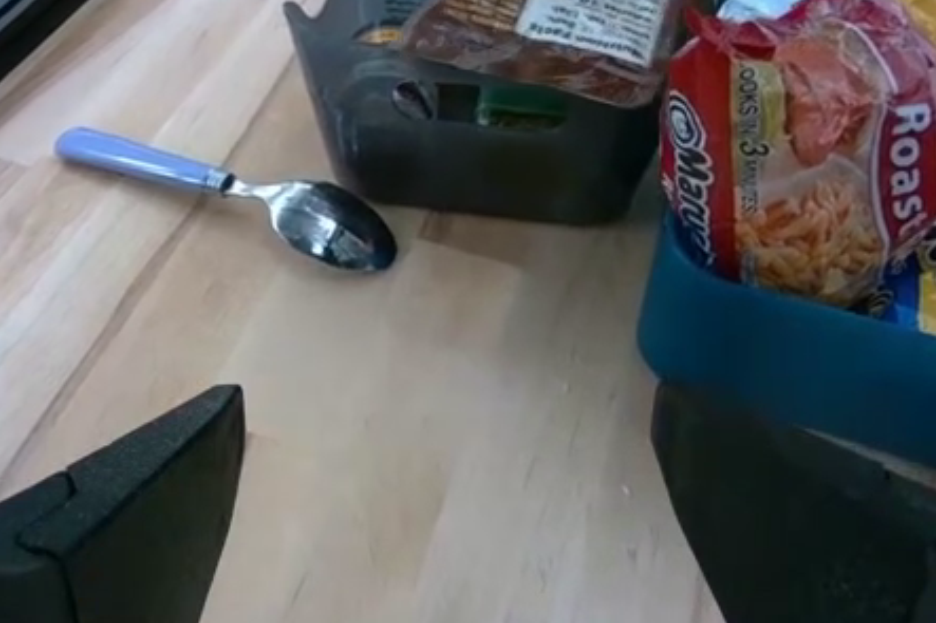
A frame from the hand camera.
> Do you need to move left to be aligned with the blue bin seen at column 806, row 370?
no
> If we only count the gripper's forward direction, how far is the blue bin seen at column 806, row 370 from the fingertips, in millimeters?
78 millimeters more.
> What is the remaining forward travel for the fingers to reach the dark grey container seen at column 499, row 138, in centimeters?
The dark grey container seen at column 499, row 138: 14.0 centimeters.
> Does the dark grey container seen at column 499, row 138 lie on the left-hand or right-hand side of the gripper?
Right, as far as I can tell.
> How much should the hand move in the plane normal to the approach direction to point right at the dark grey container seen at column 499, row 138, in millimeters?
It's 27 millimeters to the right and 25 millimeters up in the gripper's frame.
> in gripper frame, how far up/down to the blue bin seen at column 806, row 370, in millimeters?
For the arm to point straight at the blue bin seen at column 806, row 370, its up/down shift in the gripper's frame is 32 millimeters down.
